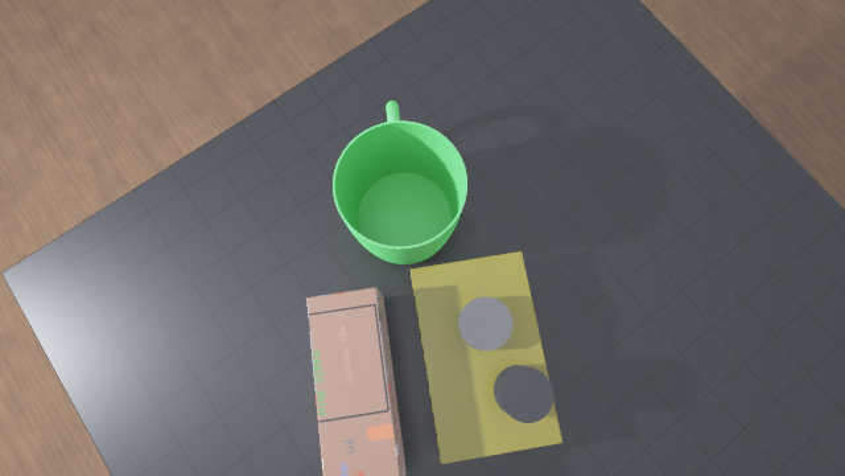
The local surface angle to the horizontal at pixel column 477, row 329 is 0°.
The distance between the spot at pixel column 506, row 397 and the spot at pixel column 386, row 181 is 213 mm.
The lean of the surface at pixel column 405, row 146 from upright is 2°.
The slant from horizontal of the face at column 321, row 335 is 0°.
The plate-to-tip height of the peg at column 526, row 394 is 29 mm.
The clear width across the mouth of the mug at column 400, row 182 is 93 mm.
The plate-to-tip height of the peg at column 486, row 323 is 15 mm.
